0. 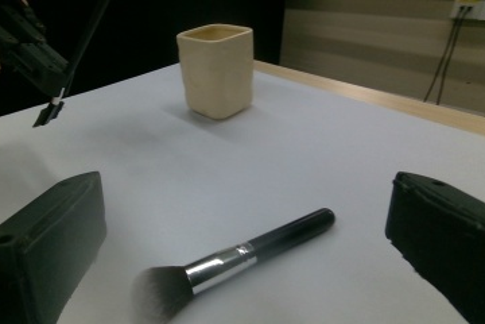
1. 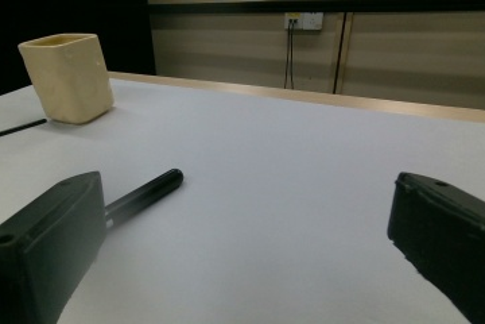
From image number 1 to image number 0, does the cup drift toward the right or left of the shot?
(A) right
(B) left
(A) right

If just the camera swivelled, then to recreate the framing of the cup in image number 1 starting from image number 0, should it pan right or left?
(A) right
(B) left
(A) right

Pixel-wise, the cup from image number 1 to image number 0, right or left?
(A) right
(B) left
(A) right

